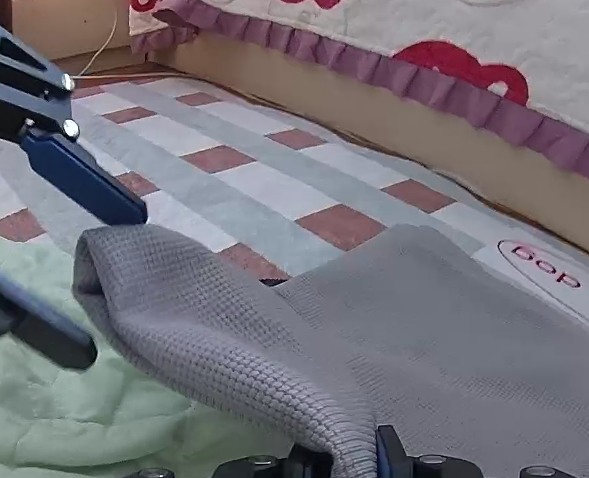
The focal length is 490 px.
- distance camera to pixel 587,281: 43.8 centimetres
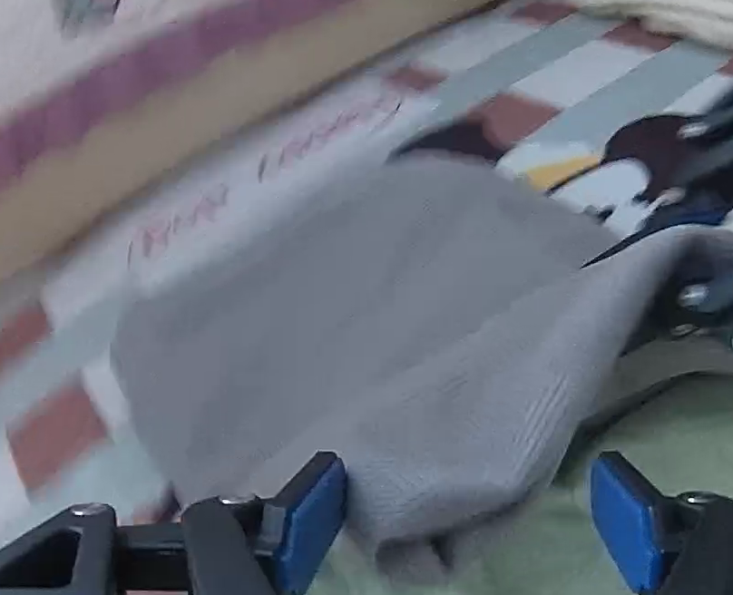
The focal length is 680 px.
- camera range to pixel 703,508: 9.1 centimetres
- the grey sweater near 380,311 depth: 38.2 centimetres
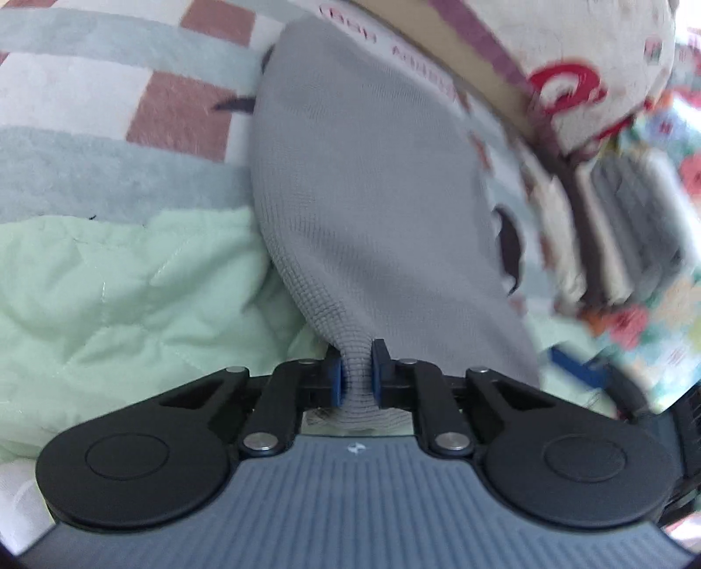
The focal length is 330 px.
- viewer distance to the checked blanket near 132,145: 15.3 centimetres
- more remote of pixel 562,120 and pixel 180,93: pixel 562,120
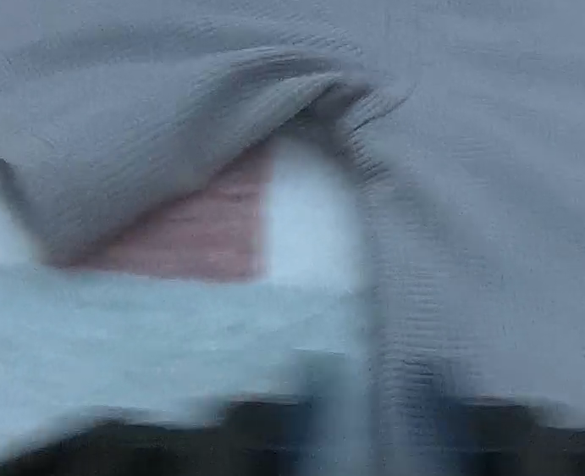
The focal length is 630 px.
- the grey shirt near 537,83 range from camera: 24.1 centimetres
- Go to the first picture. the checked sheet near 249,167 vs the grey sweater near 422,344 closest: the grey sweater
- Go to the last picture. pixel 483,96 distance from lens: 23.0 centimetres
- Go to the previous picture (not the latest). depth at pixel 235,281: 16.5 centimetres
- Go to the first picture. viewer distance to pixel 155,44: 98.6 centimetres
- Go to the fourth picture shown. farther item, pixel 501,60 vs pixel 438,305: pixel 501,60
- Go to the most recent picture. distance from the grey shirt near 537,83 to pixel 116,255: 17.6 centimetres
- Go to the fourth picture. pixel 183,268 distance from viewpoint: 19.5 centimetres
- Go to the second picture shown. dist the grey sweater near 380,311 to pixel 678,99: 32.4 centimetres
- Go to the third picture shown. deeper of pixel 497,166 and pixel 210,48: pixel 497,166
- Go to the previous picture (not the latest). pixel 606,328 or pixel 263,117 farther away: pixel 606,328
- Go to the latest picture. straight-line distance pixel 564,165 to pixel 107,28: 17.3 centimetres
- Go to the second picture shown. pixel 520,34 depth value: 65.7 centimetres
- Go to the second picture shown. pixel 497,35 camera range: 66.5 centimetres
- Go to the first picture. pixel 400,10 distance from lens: 58.5 centimetres
